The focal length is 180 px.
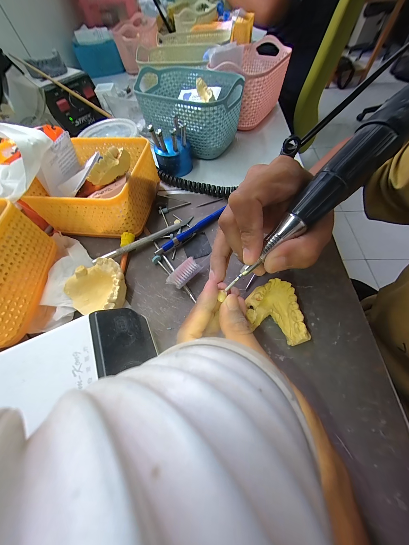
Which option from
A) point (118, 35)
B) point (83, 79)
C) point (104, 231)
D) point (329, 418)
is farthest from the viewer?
point (118, 35)

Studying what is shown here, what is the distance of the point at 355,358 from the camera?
16.8 centimetres

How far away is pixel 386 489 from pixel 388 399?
5.8cm

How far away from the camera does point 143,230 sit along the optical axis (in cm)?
25.2

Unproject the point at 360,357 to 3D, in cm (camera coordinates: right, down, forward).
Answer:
(14.3, 7.8, 16.8)

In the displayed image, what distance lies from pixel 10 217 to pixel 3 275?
0.187 ft

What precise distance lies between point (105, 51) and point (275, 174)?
843 mm

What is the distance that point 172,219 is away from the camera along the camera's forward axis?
26.2cm

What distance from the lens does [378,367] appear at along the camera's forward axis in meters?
0.163

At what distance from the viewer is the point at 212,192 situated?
0.275 meters

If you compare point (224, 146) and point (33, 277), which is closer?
point (33, 277)

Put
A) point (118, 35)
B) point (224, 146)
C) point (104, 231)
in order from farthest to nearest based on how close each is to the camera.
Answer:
point (118, 35) → point (224, 146) → point (104, 231)

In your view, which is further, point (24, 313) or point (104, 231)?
point (104, 231)

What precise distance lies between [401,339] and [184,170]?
15.42 inches

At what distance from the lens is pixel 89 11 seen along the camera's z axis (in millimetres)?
610

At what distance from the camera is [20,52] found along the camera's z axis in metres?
0.442

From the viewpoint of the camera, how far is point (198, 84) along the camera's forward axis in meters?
0.308

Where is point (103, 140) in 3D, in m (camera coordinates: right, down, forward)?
(-0.146, -0.190, 0.264)

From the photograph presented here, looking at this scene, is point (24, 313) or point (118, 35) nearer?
point (24, 313)

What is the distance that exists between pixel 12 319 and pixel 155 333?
0.408ft

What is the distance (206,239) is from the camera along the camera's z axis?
0.239 metres

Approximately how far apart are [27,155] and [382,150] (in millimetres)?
291

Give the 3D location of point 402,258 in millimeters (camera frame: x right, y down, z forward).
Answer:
(1177, -82, 1091)
